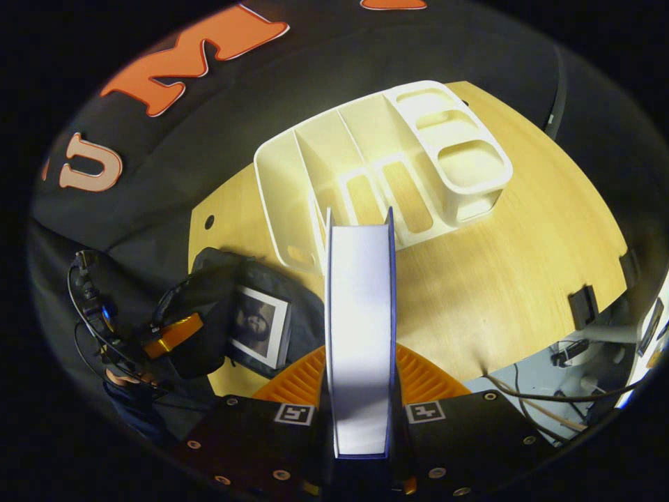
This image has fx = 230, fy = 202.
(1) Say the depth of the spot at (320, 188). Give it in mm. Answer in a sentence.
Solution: From the lens, the spot at (320, 188) is about 362 millimeters away.
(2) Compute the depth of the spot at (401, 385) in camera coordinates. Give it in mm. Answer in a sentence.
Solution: From the viewpoint of this photo, the spot at (401, 385) is 83 millimeters away.
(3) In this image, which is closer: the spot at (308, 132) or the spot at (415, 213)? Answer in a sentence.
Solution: In the depth comparison of the spot at (308, 132) and the spot at (415, 213), the closer one is the spot at (308, 132).
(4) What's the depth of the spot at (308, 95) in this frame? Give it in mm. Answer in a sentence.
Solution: The z-distance from the camera to the spot at (308, 95) is 415 millimeters.
